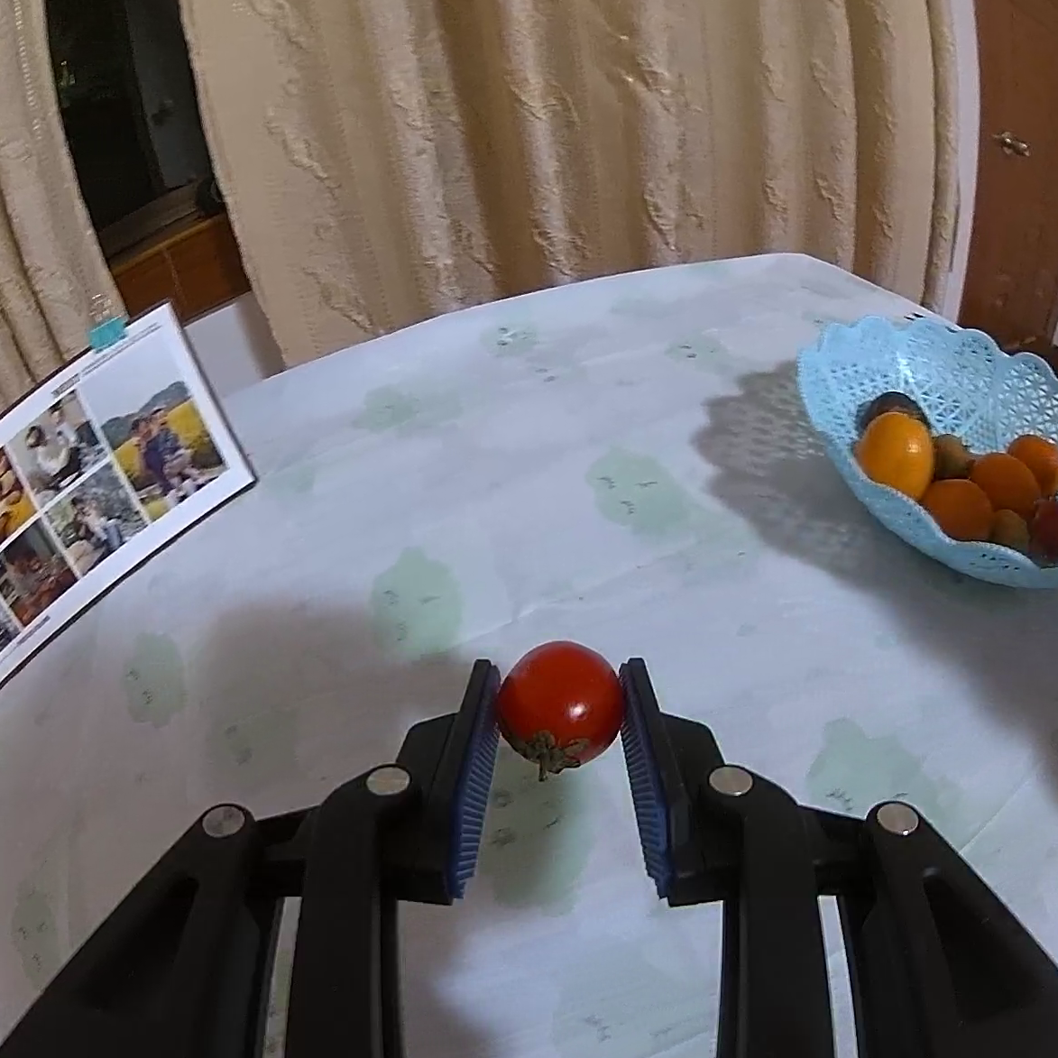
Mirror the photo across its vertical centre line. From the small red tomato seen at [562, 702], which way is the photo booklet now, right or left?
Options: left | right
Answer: right
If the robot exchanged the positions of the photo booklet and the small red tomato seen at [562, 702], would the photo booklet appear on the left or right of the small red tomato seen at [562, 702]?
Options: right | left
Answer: right
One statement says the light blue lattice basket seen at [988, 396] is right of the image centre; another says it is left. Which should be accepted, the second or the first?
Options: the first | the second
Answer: the first
